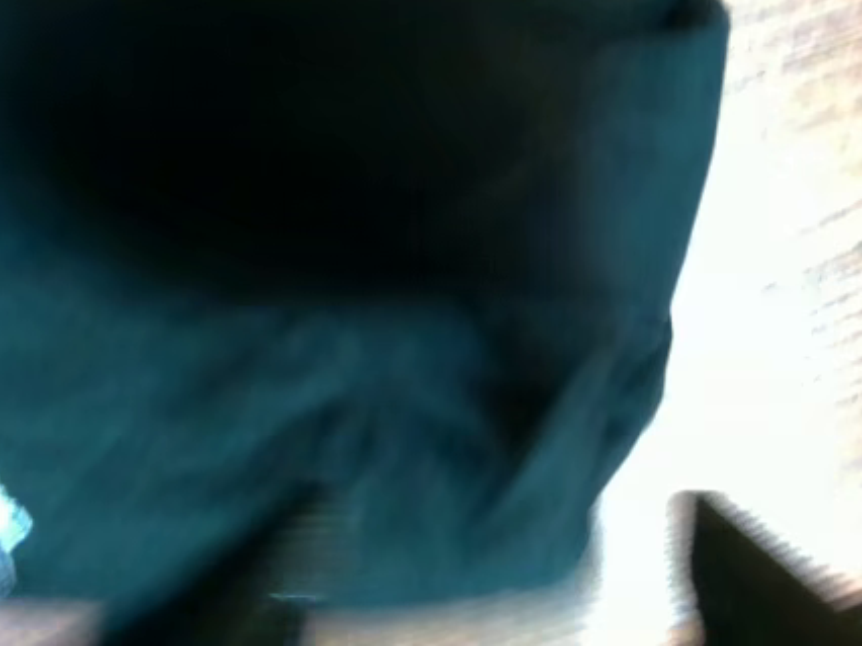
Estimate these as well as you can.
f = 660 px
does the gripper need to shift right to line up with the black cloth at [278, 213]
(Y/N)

N

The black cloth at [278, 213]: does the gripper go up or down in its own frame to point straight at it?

up

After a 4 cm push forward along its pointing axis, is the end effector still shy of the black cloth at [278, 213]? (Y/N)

Y

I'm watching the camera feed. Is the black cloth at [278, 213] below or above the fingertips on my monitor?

above

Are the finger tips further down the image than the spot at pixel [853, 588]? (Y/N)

N

